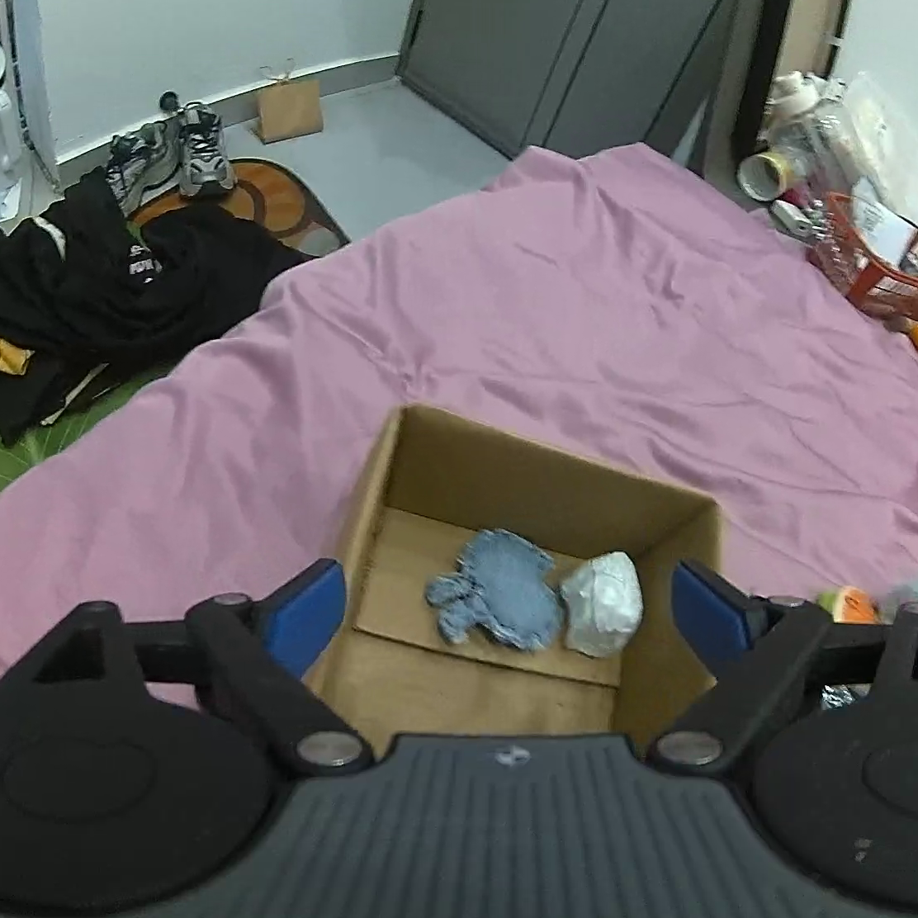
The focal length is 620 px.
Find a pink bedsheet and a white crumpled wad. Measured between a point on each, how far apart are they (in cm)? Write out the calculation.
Pink bedsheet: pixel (600, 334), depth ≈ 42.3 cm
White crumpled wad: pixel (604, 603), depth ≈ 28.3 cm
Difference across the image ≈ 14.8 cm
Depth difference = 42.3 - 28.3 = 14.0 cm
Total distance = √(difference across the image² + depth difference²) = √(14.8² + 14.0²) = 20.4 cm
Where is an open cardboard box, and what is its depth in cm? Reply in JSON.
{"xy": [435, 466], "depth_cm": 28.0}
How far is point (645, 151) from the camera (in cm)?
59.0
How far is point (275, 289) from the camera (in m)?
0.380
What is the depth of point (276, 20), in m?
1.015
